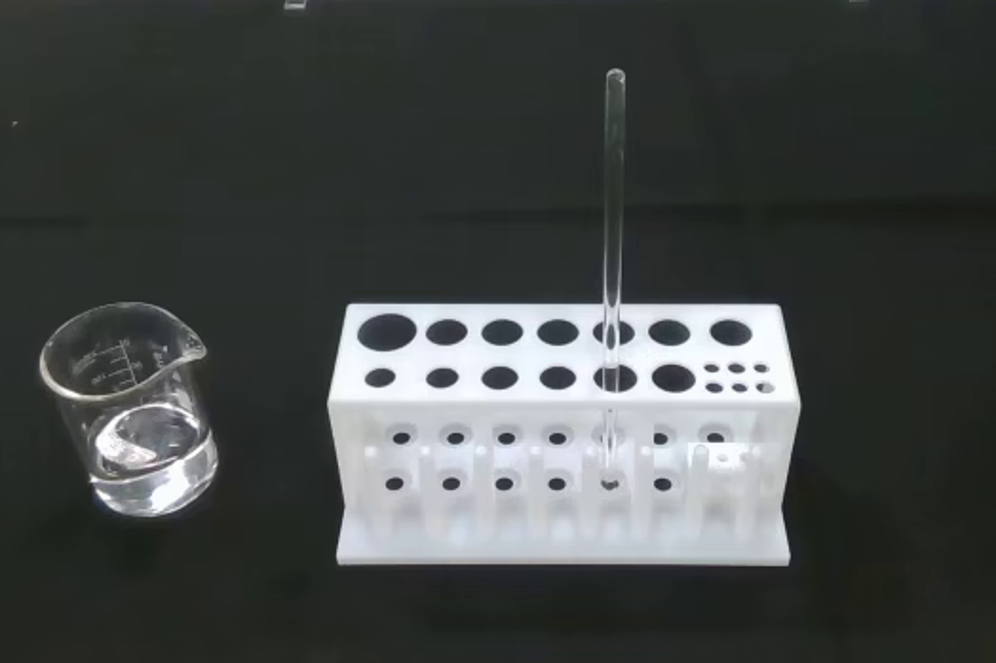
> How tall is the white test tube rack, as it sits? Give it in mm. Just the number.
89
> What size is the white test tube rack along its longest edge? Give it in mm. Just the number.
226
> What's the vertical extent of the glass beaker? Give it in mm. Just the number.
92
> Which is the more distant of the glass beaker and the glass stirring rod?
glass beaker
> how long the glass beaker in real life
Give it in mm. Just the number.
113
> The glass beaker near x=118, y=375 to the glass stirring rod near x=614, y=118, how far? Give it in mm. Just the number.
301
